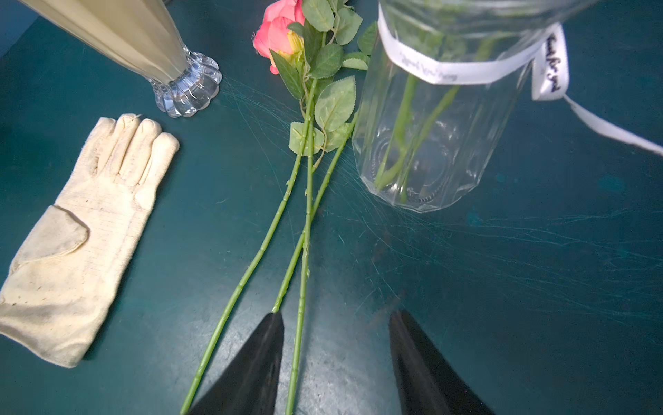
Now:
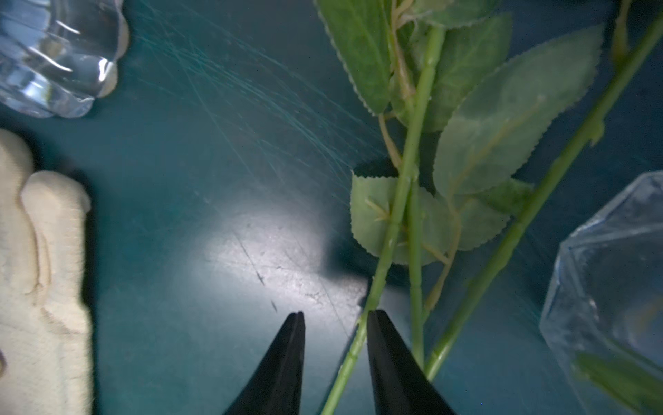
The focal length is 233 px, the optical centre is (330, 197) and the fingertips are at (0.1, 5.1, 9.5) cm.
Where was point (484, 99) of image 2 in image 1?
[326, 92]
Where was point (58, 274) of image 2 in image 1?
[150, 177]
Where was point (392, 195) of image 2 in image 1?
[303, 128]
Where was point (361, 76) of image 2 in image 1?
[293, 92]
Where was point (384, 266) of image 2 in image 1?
[299, 156]
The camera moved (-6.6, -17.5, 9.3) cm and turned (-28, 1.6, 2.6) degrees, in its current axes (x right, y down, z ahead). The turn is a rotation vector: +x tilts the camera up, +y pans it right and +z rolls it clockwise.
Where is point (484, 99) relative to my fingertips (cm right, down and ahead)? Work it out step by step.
Same point in image 1: (326, 92)
Lens distortion: small, but non-square pixels can throw off triangulation
Estimated depth ≈ 9.0 cm
Right of the camera ≈ 6.0 cm
Down from the camera ≈ -3.5 cm
Offset = (right, down, depth) − fingertips = (6.0, -3.5, 9.0) − (0.1, 5.1, 9.5) = (5.9, -8.6, -0.5) cm
Between the fingers? no
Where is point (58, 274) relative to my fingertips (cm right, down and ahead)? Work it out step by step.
Same point in image 1: (150, 177)
Lens distortion: small
Corrected for the turn = (150, 177) rotated by (28, -1.6, -2.6) degrees = (102, 55)
Parallax in y = 55 − 274 = -219 px
Pixels from centre = 55 − 197 = -142 px
Depth = (focal length × move down − pixels from centre × move ahead) / parallax = (233 × (-17.5) − (-142) × 9.3) / (-219) = (-4077.5 − (-1320.6)) / (-219) = -2756.9 / (-219) = 12.6 cm
Right of the camera ≈ -14.8 cm
Down from the camera ≈ 3.9 cm
Offset = (right, down, depth) − fingertips = (-14.8, 3.9, 12.6) − (0.1, 5.1, 9.5) = (-14.9, -1.2, 3.1) cm
Between the fingers? no
